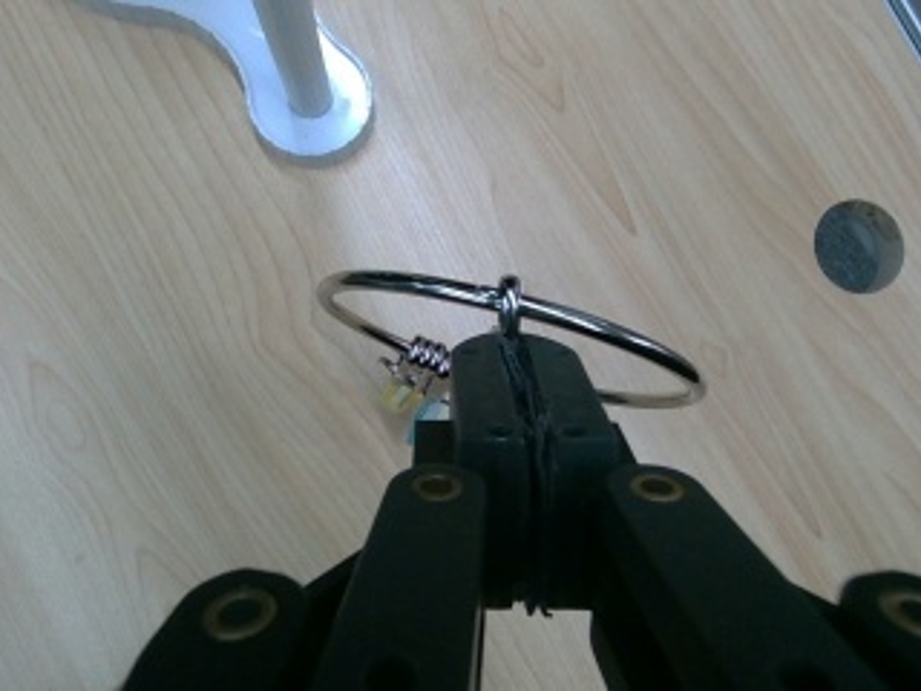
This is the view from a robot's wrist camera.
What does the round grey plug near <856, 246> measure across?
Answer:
4.7 centimeters
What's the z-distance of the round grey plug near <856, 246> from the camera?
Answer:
32.2 centimeters
